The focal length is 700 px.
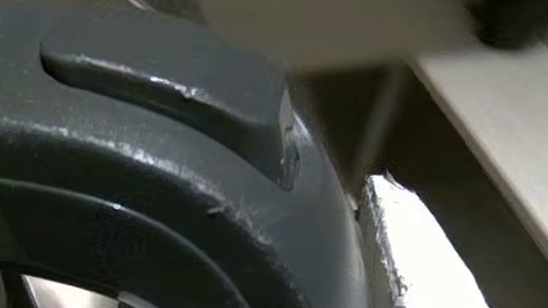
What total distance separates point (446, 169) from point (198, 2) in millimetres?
295

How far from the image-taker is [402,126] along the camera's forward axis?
73.9cm

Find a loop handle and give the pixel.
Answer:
[206,213]

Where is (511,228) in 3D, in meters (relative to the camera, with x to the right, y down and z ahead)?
(0.203, 0.066, 0.607)

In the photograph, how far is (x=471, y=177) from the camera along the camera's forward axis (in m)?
0.649

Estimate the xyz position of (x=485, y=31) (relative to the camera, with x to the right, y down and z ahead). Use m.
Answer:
(0.214, -0.122, 0.742)

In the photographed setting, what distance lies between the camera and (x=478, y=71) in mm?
745

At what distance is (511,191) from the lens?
2.043 ft

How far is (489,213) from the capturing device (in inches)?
24.78

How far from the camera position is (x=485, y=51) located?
76.4cm

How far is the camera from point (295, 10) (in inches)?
29.72

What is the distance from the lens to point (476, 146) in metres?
0.659
